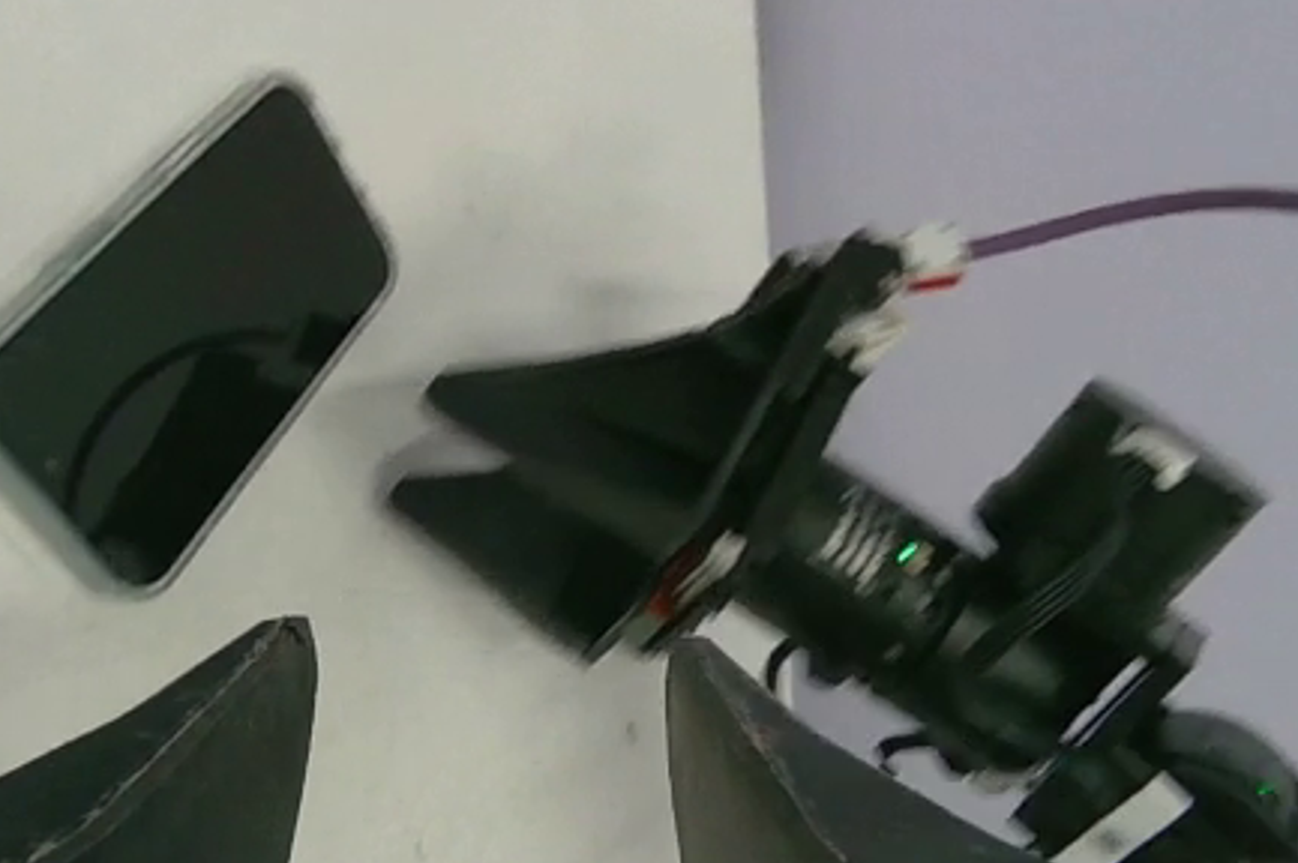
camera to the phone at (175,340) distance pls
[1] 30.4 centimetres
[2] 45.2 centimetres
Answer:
[1]
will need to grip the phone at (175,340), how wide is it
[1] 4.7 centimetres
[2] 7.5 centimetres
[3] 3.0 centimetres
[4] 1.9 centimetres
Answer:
[2]
